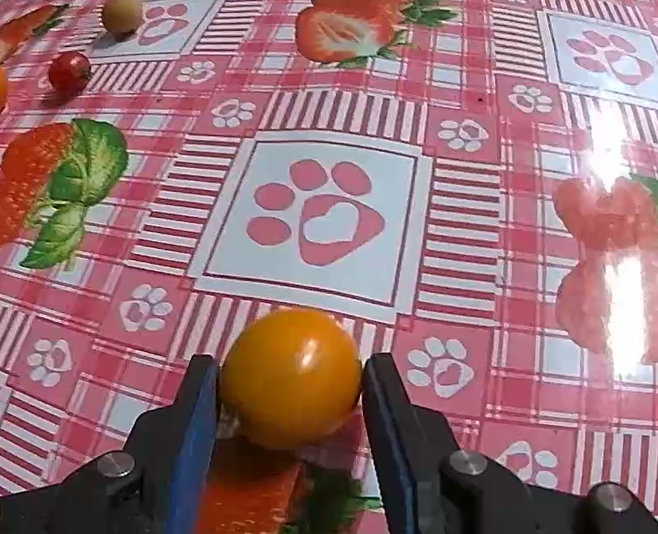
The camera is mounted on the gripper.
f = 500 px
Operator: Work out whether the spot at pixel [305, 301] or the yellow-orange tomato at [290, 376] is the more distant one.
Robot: the spot at pixel [305, 301]
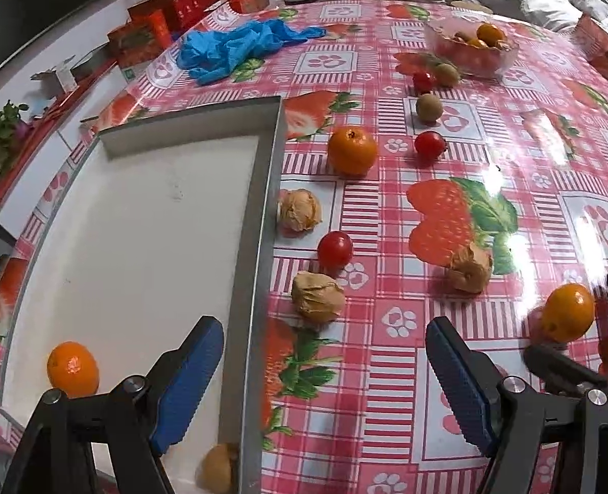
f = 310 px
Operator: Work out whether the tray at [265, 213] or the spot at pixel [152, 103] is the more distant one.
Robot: the spot at pixel [152, 103]
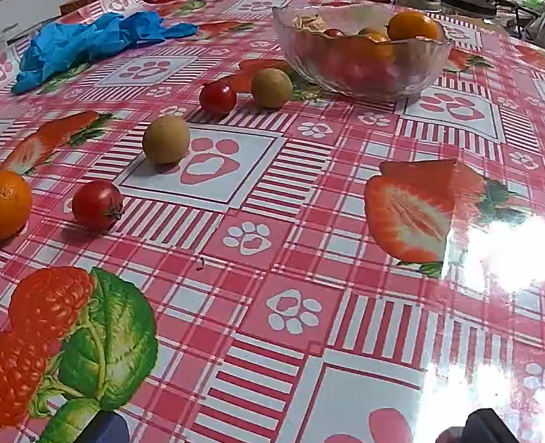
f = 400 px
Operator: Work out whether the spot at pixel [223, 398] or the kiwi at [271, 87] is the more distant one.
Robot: the kiwi at [271, 87]
